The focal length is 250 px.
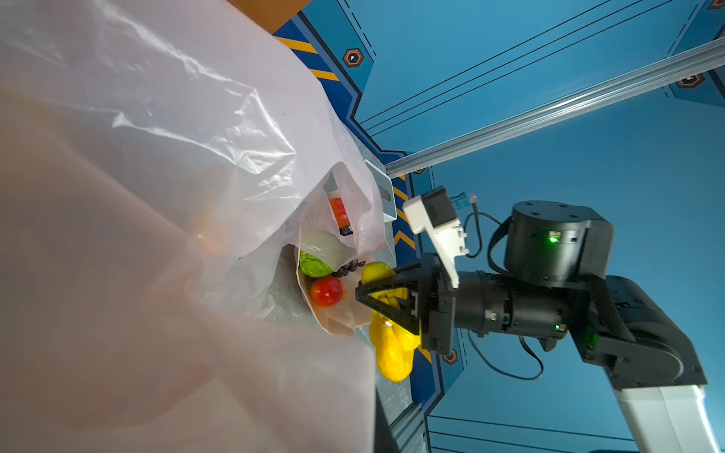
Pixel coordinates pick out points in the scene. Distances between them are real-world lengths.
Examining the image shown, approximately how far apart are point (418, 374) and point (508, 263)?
26.10 inches

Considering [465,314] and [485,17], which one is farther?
[485,17]

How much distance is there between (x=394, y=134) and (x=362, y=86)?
21.9cm

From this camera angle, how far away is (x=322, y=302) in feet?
1.270

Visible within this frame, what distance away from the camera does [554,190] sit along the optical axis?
2.330 ft

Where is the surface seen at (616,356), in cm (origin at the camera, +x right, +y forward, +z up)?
(21.6, 20.7, -10.3)

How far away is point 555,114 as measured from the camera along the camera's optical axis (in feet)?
2.381

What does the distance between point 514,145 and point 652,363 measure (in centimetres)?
72.8

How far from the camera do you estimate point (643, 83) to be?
63.8 centimetres

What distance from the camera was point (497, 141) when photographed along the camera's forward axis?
31.90 inches

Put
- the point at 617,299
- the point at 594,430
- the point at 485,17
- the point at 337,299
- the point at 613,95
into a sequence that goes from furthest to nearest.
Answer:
the point at 613,95, the point at 594,430, the point at 485,17, the point at 337,299, the point at 617,299

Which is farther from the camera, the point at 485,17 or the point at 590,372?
the point at 590,372

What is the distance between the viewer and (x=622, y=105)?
0.671 metres

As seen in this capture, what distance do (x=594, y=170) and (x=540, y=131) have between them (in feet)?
0.556

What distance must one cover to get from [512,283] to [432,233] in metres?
0.096

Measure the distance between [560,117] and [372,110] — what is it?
1.790ft

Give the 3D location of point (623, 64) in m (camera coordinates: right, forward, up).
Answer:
(0.670, 0.627, 0.365)

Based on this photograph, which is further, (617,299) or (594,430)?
(594,430)

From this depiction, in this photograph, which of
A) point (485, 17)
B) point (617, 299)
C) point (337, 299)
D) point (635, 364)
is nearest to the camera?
point (635, 364)

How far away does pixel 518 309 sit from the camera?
24.1cm

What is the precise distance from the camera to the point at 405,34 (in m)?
0.520

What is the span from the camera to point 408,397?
0.697 metres

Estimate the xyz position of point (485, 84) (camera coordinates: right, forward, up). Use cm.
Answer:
(34.3, 65.5, 33.4)
